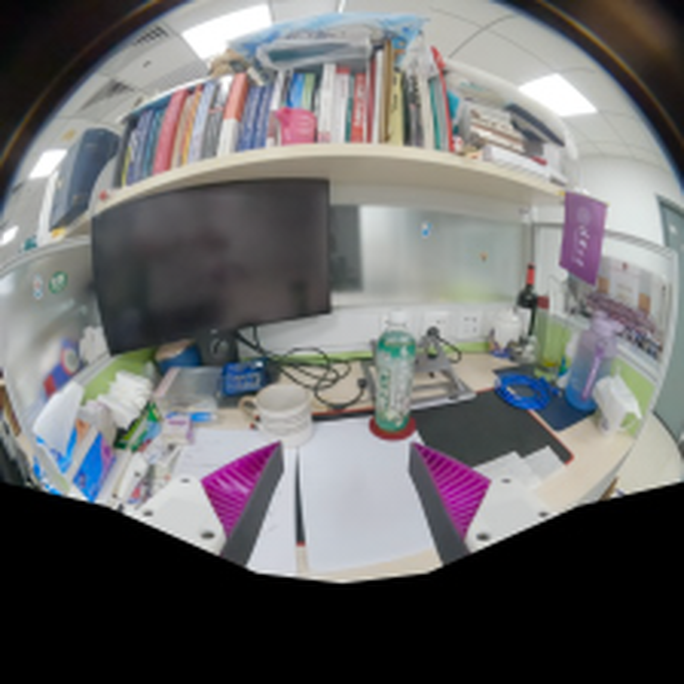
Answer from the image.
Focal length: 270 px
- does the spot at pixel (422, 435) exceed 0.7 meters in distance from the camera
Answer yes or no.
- no
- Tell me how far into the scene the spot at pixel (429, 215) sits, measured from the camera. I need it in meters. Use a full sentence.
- The depth of the spot at pixel (429, 215) is 0.630 meters.
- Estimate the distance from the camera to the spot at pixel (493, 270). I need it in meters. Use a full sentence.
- The spot at pixel (493, 270) appears at a camera distance of 0.699 meters.
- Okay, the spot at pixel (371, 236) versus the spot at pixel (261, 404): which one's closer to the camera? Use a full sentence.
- Comparing how far the spot at pixel (371, 236) and the spot at pixel (261, 404) are from the camera, the nearer is the spot at pixel (261, 404).
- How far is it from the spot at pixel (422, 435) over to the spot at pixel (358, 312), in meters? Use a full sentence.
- The direct distance between the spot at pixel (422, 435) and the spot at pixel (358, 312) works out to 0.365 meters.
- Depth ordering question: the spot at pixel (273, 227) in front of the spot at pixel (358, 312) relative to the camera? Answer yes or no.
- yes
